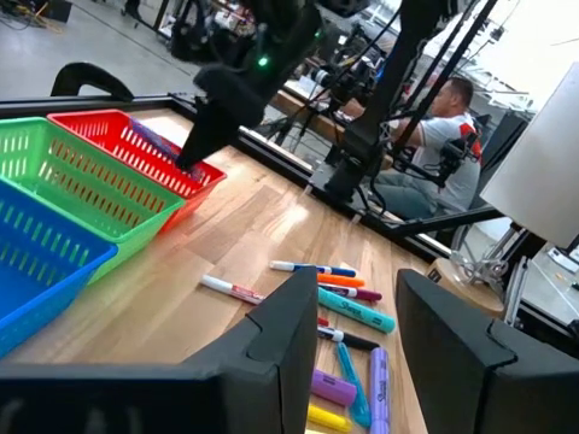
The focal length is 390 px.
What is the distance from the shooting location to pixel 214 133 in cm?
40.4

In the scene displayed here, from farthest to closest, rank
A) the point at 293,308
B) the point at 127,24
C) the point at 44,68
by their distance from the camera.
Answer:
the point at 127,24 > the point at 44,68 > the point at 293,308

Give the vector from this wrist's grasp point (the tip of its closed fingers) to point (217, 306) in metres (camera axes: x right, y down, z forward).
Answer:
(-0.085, 0.062, 0.256)

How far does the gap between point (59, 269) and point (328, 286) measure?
29.0cm

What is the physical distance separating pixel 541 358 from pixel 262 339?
0.045 meters

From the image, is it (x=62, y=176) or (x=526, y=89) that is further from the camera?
(x=526, y=89)

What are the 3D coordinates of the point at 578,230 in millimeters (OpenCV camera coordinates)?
(440, 21, 550)

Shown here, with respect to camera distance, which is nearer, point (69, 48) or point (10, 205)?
point (10, 205)

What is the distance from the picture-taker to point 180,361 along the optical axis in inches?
11.54

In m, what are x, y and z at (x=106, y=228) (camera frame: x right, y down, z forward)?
(-0.170, 0.011, 0.383)

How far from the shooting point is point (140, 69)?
4022 millimetres

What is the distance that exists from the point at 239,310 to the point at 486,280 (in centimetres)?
49.8

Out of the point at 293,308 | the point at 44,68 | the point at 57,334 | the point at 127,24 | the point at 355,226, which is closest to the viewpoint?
the point at 293,308

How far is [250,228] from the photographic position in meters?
0.525

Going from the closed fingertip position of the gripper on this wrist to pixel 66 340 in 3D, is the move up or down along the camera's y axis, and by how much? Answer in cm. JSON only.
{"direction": "down", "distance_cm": 6.1}

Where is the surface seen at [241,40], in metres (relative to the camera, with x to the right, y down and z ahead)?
(-0.045, -0.172, 0.387)

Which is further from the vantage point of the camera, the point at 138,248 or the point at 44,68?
the point at 44,68

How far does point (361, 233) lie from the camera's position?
28.21 inches

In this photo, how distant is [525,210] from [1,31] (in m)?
3.906

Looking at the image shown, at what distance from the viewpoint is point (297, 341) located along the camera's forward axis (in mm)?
69

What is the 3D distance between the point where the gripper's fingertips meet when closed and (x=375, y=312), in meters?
0.363

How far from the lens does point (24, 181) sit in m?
0.376

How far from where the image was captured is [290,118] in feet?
5.905

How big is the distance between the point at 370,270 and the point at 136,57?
4551 millimetres

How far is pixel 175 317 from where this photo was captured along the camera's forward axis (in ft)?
1.080

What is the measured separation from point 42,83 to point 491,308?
3.093 metres

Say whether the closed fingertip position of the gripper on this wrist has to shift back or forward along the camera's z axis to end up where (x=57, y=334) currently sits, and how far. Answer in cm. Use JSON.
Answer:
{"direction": "forward", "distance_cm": 16.1}
